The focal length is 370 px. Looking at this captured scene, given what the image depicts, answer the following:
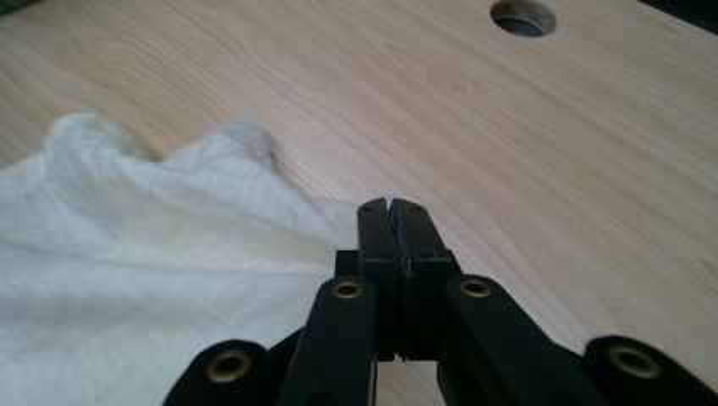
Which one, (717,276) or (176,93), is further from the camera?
(176,93)

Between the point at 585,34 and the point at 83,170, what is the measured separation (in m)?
0.332

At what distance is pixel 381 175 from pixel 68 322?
15.9cm

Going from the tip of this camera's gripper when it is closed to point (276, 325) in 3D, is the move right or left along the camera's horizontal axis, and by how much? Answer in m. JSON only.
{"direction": "left", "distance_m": 0.044}

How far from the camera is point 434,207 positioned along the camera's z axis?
7.56 inches

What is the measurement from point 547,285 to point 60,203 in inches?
9.49

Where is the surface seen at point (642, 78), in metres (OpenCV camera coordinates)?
(0.192, -0.084, 0.246)

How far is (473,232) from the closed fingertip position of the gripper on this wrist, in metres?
0.088

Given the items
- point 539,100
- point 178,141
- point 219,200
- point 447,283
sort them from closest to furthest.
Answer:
point 447,283 → point 219,200 → point 178,141 → point 539,100

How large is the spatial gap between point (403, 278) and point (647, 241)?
6.82 inches

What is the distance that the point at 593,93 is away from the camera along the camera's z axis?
0.238m

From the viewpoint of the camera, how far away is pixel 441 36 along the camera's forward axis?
0.263 m

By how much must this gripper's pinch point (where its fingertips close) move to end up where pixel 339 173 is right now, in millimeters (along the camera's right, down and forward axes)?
(-19, -23, 89)

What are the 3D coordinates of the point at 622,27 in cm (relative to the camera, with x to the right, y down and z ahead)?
(19.7, -13.1, 27.3)

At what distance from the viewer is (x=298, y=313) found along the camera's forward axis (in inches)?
6.31

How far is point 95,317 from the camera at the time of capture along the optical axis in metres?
0.159

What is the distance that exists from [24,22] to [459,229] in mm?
329

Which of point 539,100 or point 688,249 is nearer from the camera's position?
point 688,249

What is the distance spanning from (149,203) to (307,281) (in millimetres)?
85

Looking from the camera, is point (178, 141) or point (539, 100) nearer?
point (178, 141)

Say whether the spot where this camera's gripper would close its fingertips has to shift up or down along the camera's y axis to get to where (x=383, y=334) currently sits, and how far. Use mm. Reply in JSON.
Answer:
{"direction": "down", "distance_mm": 21}

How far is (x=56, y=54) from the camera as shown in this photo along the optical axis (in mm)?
244

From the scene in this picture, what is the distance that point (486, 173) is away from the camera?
0.668ft

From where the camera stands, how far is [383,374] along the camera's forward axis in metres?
0.151

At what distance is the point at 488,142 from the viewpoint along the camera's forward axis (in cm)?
21.5

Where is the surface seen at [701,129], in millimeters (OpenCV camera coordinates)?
(210, -45, 224)

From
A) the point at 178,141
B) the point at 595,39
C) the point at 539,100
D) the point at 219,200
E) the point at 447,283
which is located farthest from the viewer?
the point at 595,39
